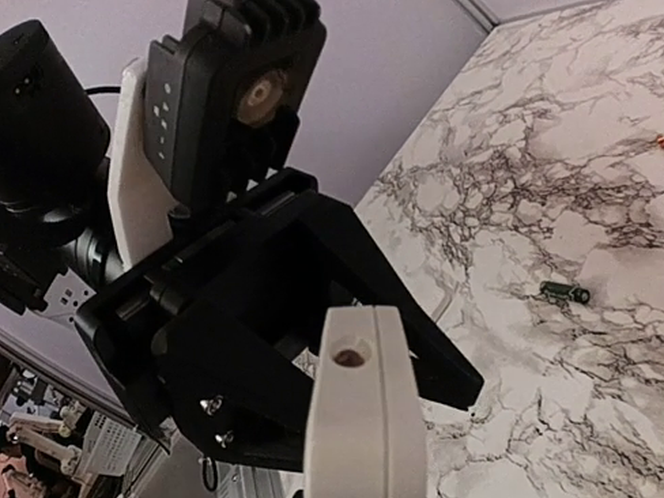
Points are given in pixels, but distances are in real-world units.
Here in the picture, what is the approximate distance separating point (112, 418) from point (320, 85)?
743 mm

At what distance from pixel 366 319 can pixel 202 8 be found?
2.67 inches

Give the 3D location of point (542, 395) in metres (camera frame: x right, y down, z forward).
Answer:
(0.138, 0.095, 0.277)

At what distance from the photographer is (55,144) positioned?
0.475 feet

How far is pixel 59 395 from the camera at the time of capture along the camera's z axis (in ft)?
3.838

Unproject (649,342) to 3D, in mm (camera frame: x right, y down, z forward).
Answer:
(189, 54, 230)

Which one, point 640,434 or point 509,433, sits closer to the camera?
point 640,434

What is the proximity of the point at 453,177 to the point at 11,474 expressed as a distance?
378.3 cm

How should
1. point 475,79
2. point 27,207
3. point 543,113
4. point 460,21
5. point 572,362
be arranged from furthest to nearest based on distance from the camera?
point 460,21 > point 475,79 > point 543,113 > point 572,362 > point 27,207

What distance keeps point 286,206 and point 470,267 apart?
0.306 m

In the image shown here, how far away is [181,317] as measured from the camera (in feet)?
0.388

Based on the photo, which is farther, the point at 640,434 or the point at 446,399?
the point at 640,434

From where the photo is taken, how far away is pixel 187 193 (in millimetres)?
107

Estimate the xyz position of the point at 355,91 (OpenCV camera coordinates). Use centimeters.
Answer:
(4.0, -27.1, 77.9)

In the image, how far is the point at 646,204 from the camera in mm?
286

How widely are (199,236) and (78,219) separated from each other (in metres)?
0.066

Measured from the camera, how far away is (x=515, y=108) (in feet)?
1.712

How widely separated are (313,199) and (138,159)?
63mm

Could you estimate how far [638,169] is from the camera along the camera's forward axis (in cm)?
30.9

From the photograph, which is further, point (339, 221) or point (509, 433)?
point (509, 433)

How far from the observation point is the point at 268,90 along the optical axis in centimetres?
10.0

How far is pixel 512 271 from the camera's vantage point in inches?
14.69

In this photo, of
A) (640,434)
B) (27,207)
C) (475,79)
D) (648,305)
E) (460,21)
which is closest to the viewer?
(27,207)
